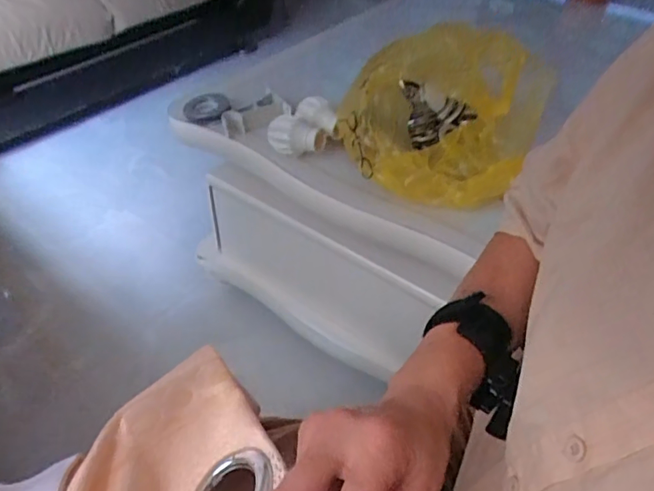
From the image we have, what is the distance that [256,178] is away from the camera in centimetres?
83.8

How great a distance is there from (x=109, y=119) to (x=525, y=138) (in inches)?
52.47

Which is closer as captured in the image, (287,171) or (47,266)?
(287,171)

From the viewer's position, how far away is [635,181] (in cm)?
25.7

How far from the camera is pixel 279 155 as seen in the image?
0.743 metres

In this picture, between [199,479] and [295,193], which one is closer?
[199,479]

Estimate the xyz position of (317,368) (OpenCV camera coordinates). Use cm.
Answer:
(-1.8, 23.7, 97.9)

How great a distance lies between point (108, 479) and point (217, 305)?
788 mm

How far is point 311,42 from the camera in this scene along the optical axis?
1184 millimetres

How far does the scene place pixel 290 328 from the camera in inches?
39.16

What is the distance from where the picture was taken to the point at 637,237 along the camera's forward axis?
0.815ft

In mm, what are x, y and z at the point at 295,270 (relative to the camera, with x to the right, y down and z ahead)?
(-58, 45, 923)

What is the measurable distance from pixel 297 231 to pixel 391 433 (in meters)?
0.637

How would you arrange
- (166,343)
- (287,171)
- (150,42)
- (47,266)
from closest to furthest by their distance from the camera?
1. (287,171)
2. (166,343)
3. (47,266)
4. (150,42)

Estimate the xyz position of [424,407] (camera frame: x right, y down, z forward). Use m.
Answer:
(0.056, 0.094, 0.295)

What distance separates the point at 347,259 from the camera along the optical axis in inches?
32.95

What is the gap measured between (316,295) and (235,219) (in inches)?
8.74

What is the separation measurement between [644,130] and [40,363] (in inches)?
42.66

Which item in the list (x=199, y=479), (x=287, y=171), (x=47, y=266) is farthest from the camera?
(x=47, y=266)

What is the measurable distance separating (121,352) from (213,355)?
2.511 feet

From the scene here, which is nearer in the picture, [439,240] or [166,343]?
[439,240]

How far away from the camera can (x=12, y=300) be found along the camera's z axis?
1.494 metres

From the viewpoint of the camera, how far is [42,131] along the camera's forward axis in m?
1.613
